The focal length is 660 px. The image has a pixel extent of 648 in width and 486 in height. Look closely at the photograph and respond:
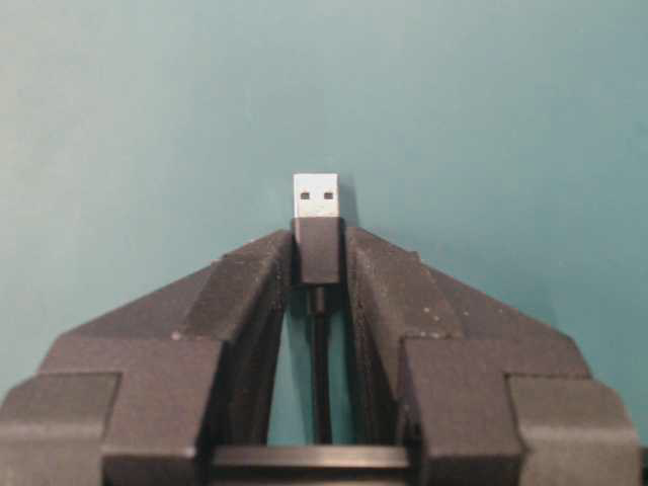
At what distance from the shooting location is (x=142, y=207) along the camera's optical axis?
160 millimetres

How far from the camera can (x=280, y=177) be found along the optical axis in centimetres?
15.7

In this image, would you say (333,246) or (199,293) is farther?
(333,246)

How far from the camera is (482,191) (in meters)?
0.15

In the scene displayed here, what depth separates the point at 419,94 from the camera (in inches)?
6.18

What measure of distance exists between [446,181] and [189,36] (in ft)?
0.24

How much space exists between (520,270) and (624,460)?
8.4cm

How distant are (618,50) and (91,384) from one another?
0.459 ft

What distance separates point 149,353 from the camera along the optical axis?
0.08 meters

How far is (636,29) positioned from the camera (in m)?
0.15

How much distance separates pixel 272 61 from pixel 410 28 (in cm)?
3.5

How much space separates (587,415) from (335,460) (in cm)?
2.7

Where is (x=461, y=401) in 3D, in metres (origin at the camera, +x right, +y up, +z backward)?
(0.015, -0.016, -0.072)

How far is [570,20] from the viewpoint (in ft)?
0.51

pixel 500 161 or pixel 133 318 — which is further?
pixel 500 161

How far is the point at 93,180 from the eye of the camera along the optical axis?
163 millimetres

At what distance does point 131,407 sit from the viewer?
0.227 ft

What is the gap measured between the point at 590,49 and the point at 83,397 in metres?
0.14

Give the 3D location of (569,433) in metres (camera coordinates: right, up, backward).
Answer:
(0.025, -0.019, -0.067)

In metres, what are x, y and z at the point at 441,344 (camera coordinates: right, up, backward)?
(0.015, -0.011, -0.081)

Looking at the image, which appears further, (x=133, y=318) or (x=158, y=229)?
(x=158, y=229)
